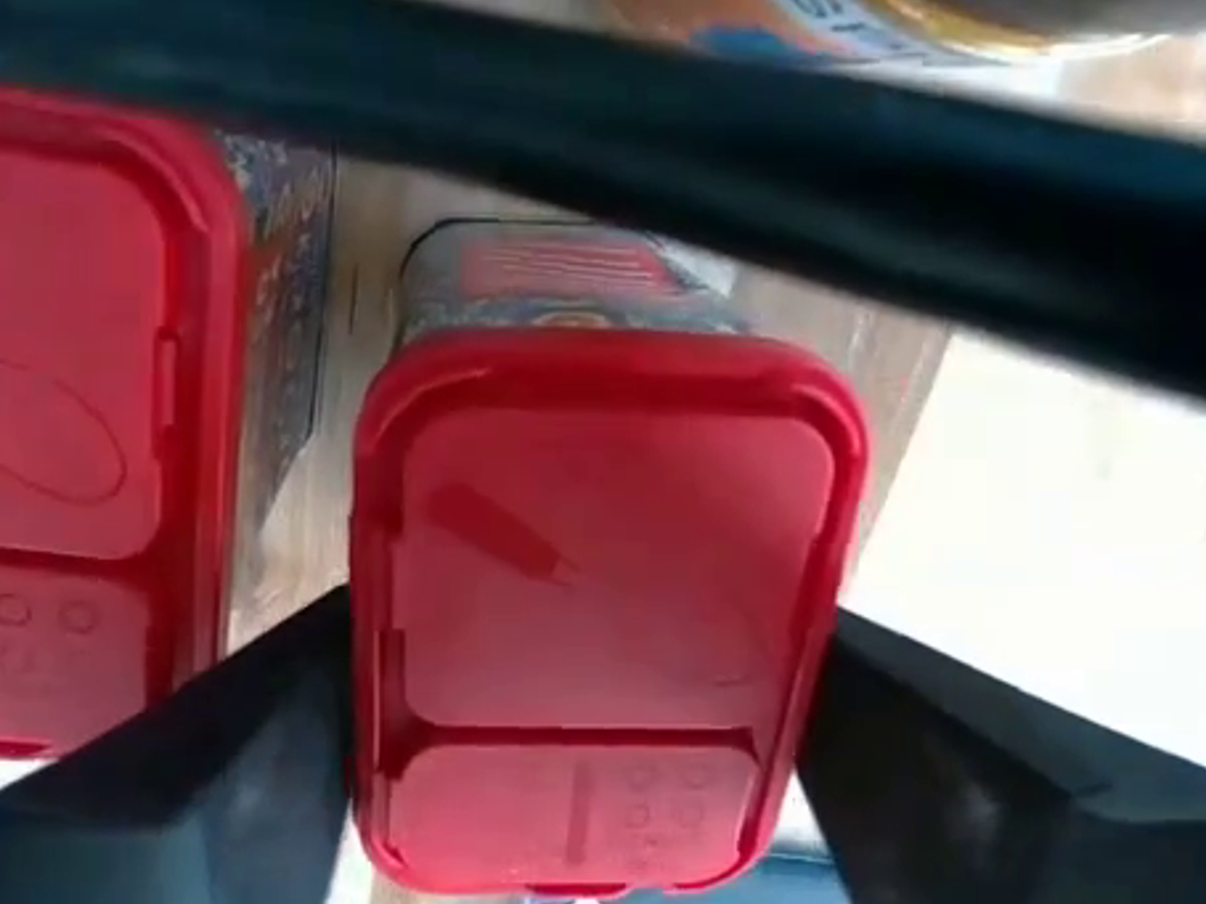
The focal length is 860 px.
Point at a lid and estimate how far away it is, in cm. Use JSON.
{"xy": [610, 473], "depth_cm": 7.4}
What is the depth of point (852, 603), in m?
0.183
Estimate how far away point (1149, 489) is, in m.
0.175
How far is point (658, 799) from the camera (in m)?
0.089
